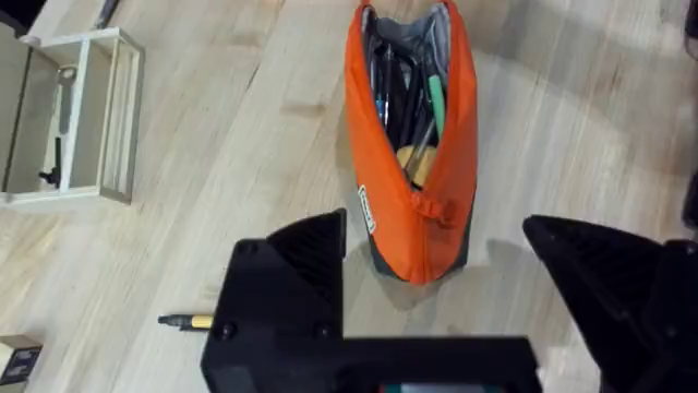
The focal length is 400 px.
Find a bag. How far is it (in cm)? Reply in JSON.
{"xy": [418, 216], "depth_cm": 26.3}
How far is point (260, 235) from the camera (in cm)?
37.6
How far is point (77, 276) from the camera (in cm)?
39.9
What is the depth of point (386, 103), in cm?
35.3
